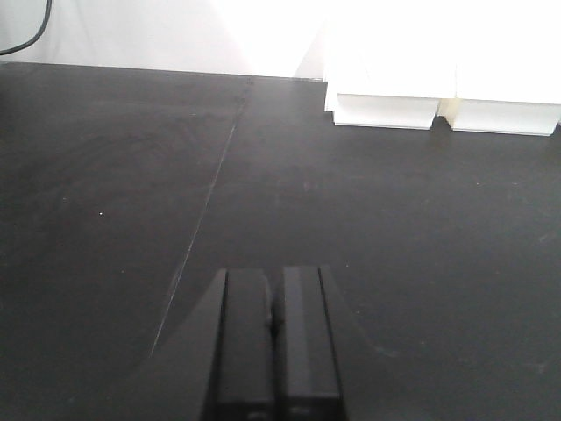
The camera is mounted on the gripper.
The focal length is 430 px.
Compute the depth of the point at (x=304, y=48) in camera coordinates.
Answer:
I'd say 29.4 inches.
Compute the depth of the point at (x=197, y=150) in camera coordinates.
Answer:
I'd say 20.3 inches.
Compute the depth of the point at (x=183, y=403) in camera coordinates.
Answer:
I'd say 2.6 inches.
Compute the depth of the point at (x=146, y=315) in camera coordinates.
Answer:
I'd say 12.1 inches.
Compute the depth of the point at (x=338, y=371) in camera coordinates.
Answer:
I'd say 3.1 inches.
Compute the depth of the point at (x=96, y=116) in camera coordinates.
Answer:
I'd say 23.3 inches.
